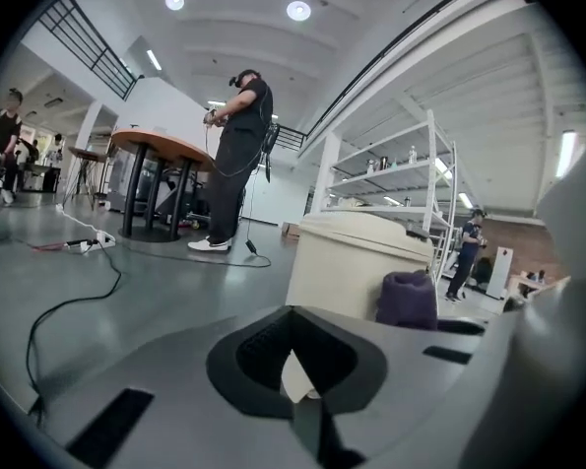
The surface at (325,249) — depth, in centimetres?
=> 23.1
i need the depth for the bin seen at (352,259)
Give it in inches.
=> 7.5
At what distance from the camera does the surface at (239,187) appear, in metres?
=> 1.066
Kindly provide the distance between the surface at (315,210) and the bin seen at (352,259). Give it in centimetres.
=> 262.8
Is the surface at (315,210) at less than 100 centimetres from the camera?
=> No
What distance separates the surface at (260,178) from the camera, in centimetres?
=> 555.2
